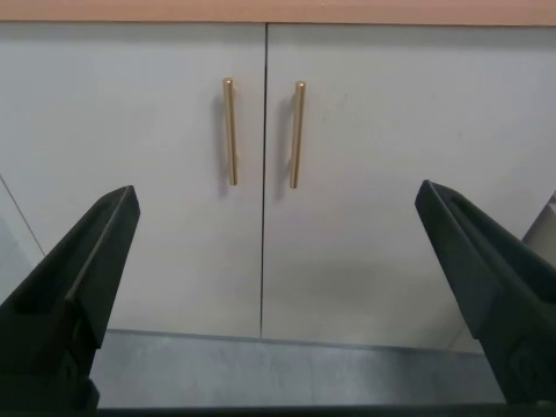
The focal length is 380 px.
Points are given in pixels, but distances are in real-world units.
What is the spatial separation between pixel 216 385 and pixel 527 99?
2.528ft

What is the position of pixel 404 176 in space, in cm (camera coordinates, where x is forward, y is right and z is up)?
(50.7, 16.3, 4.2)

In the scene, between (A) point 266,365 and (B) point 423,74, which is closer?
(B) point 423,74

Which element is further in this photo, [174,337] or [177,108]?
[174,337]

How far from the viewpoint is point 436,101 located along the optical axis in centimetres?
43.5

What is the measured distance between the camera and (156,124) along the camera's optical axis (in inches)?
17.76

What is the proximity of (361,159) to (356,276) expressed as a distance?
0.24 m

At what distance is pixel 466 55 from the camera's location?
1.310 ft

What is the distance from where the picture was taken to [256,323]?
754 millimetres

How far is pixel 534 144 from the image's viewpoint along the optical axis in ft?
1.56

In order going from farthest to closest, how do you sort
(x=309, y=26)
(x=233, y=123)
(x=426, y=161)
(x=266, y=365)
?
(x=266, y=365), (x=426, y=161), (x=233, y=123), (x=309, y=26)

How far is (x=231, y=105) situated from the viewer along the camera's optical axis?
412 millimetres

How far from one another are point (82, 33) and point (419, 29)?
0.34 metres

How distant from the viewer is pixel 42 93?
42.3cm

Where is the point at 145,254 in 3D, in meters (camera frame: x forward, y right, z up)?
(0.613, -0.222, -0.076)

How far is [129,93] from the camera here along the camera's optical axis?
42.3 centimetres

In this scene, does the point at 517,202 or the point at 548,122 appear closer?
the point at 548,122

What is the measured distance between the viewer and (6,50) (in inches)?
15.36

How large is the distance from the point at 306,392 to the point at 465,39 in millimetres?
740

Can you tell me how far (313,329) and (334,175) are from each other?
1.275 ft

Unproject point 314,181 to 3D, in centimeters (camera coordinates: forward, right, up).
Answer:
(51.1, 4.6, 3.7)

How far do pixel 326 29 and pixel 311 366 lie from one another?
29.11 inches

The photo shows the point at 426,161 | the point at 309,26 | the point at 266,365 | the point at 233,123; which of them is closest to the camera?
the point at 309,26
